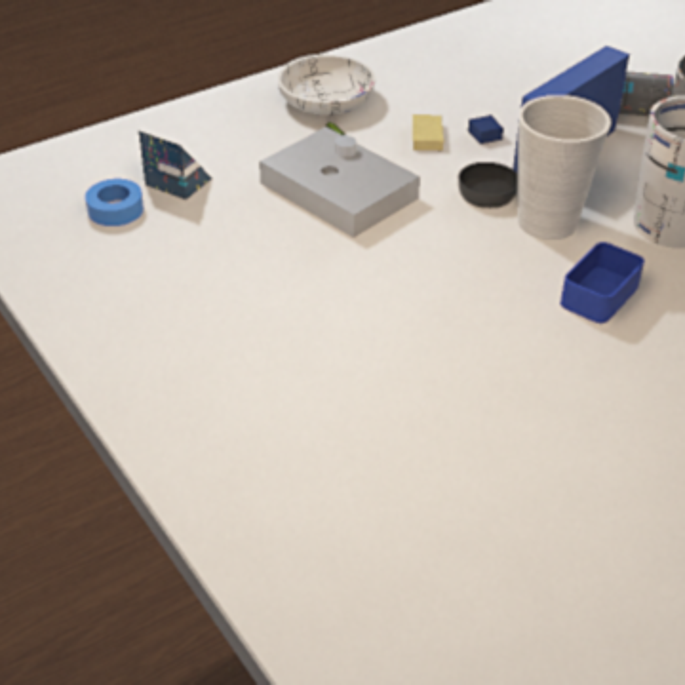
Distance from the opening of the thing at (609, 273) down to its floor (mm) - 27 millimetres
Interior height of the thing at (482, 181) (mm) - 15 millimetres
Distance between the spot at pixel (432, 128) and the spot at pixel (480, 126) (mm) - 50 millimetres
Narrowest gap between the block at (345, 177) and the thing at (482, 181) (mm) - 38 millimetres
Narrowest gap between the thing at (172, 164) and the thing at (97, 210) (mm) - 22 millimetres
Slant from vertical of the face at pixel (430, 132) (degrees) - 88°
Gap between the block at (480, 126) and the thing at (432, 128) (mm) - 27 millimetres
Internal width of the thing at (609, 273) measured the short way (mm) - 42 millimetres
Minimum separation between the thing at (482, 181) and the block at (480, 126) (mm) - 59 millimetres
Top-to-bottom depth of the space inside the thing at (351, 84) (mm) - 26 millimetres
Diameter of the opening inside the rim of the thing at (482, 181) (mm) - 57 millimetres
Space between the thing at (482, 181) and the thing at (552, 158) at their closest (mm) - 12 millimetres
